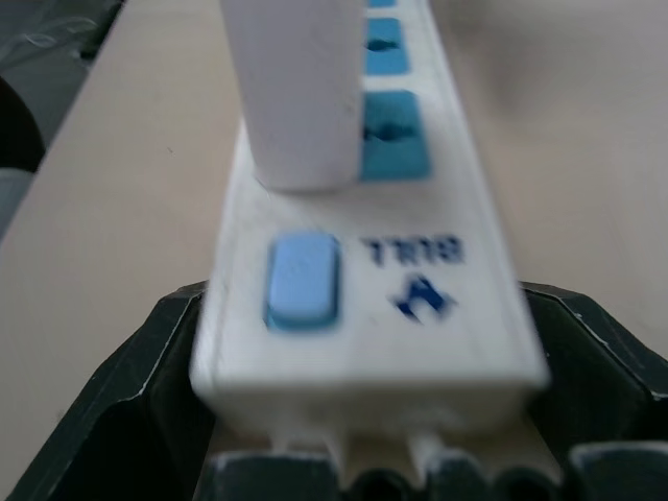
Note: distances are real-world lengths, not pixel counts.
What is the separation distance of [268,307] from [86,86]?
0.175 metres

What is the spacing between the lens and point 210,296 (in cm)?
7.1

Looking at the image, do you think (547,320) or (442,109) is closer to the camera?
(547,320)

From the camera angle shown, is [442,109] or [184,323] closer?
[184,323]

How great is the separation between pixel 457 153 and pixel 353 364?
0.170ft

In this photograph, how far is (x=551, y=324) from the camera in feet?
0.229

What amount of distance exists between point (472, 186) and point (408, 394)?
4.3 cm

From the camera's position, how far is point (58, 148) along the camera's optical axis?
6.13 inches

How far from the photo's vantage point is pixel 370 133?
0.297ft

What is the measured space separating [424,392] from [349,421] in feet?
0.051

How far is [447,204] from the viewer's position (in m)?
0.079

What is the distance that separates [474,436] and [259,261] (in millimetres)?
51

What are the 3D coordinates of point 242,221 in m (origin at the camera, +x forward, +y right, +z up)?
(0.080, -0.017, 0.005)

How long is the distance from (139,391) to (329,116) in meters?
0.052

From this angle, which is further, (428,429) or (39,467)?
(428,429)

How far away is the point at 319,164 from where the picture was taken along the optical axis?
0.078m

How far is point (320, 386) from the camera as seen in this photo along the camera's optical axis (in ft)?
0.203

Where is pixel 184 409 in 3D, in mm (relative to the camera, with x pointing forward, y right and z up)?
(65, -23, -26)

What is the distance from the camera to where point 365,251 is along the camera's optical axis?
74 millimetres

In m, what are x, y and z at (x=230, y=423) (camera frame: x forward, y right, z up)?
(0.073, -0.018, -0.031)

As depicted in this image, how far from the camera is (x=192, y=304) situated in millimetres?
73
